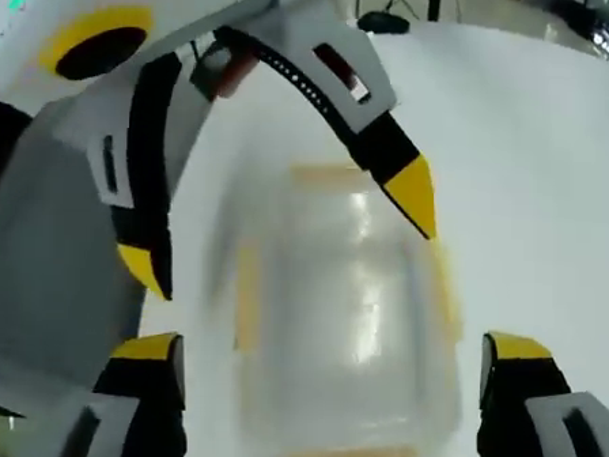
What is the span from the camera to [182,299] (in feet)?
0.784

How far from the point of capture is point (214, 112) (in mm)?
367

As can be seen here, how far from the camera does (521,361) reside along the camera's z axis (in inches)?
3.06

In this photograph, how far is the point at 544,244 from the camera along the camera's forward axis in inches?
7.99

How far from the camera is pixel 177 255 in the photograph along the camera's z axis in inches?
10.34

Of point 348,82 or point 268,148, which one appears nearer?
point 348,82

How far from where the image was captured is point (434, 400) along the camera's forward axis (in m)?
0.167

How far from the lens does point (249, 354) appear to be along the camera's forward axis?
0.683 feet

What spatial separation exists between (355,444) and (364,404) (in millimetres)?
33

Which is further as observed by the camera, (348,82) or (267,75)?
(267,75)

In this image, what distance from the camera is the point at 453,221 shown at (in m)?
0.234

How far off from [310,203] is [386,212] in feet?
0.231

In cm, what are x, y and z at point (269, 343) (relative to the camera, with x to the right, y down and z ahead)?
(-2.8, 8.9, 21.1)

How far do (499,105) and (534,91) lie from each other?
10.9 centimetres

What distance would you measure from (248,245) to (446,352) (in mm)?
188

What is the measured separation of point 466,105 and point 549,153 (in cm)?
12.8

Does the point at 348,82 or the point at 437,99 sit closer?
the point at 348,82

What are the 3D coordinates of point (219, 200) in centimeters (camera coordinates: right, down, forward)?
(-8.8, -2.7, 28.7)

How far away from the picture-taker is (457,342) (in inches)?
7.27

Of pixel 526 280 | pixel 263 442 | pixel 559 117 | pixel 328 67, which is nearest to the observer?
pixel 328 67

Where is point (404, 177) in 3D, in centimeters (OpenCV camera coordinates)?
(4.3, -2.2, 11.8)

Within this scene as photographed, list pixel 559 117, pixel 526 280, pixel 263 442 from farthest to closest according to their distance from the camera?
pixel 559 117, pixel 526 280, pixel 263 442
